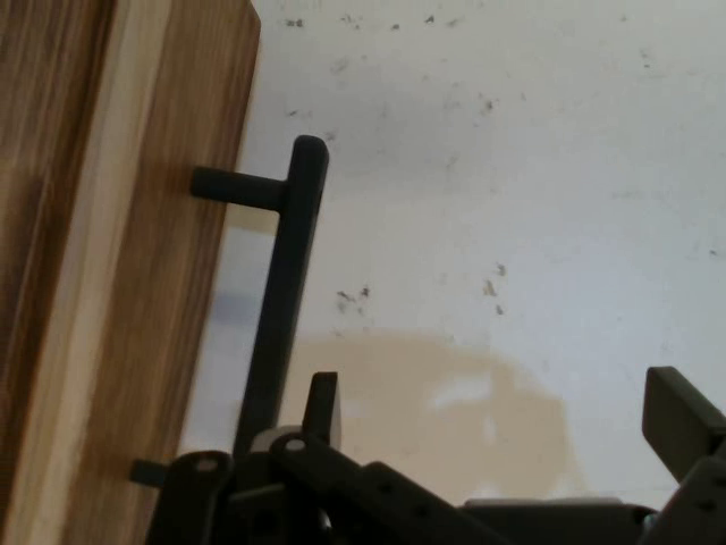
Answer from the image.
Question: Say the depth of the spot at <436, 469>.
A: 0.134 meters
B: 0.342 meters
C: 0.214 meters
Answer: B

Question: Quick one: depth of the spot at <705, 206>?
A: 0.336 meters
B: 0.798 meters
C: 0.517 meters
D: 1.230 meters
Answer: A

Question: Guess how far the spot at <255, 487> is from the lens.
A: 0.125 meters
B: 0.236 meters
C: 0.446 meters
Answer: A

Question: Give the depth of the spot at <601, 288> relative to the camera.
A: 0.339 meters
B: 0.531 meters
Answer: A

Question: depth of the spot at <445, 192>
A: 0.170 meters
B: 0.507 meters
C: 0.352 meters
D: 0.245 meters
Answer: C

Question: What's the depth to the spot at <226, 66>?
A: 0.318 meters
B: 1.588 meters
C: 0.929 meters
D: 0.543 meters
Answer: A

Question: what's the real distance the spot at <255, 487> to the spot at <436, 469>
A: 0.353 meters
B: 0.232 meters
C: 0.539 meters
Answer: B

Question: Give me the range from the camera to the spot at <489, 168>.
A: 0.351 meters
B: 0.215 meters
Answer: A

